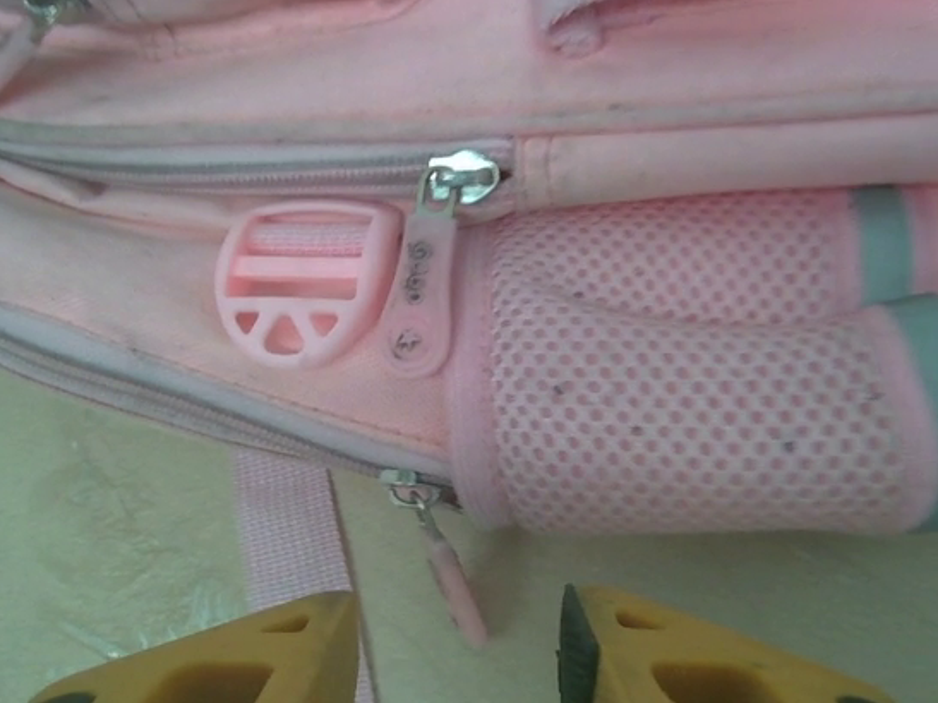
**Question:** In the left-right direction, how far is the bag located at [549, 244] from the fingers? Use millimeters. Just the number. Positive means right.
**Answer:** +16

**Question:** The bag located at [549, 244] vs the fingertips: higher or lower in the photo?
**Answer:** higher

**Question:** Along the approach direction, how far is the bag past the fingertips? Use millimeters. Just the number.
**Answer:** 60

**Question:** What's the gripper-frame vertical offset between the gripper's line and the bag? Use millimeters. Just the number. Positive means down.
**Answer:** -36

